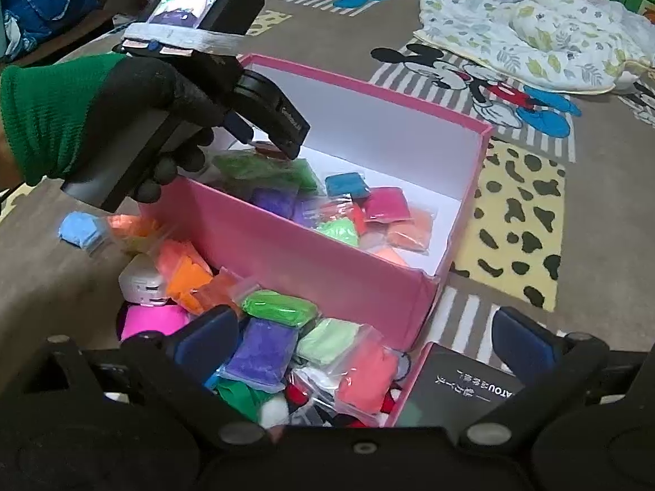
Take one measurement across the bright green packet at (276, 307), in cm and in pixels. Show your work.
True span: about 5.7 cm
Endpoints: (244, 299), (316, 317)
Apparent span = sqrt((316 - 244)^2 + (317 - 299)^2) = 74 px
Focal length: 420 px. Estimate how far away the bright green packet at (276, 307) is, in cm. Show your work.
Depth = focal length * true span / apparent span = 420 * 5.7 / 74 = 32.4 cm
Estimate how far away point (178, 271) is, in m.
0.31
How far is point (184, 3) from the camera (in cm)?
23.2
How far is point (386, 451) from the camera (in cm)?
5.3
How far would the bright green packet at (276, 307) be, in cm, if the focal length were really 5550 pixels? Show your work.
Depth = focal length * true span / apparent span = 5550 * 5.7 / 74 = 427.5 cm
